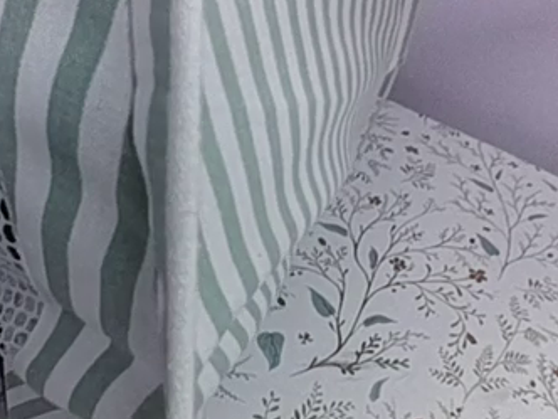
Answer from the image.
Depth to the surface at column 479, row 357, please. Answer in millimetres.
Maybe 412 millimetres.
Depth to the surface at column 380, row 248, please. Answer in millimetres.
Maybe 500 millimetres.
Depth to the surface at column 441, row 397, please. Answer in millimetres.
Maybe 376 millimetres.
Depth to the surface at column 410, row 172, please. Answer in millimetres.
Maybe 611 millimetres.
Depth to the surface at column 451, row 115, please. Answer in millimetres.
Maybe 759 millimetres.
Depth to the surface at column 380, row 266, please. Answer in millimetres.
Maybe 479 millimetres.
